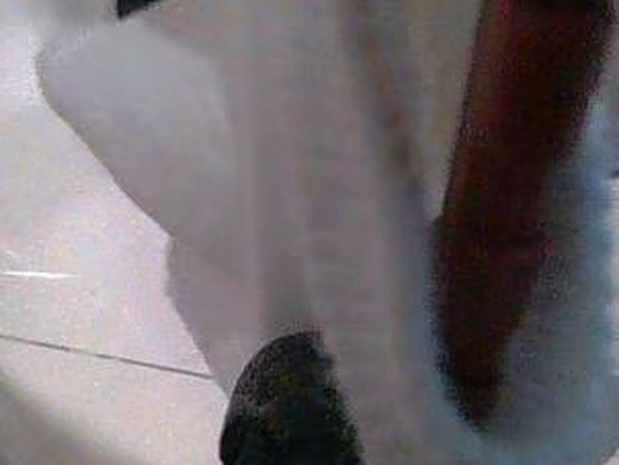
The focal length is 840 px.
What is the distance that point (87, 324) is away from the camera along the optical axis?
2.440 feet

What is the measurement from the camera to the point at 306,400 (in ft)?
0.216

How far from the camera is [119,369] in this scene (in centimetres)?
76.6

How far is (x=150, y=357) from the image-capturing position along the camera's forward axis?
30.35 inches

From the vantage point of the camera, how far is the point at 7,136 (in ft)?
2.228

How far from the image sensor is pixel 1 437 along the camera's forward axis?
75.4cm

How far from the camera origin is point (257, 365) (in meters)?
0.073
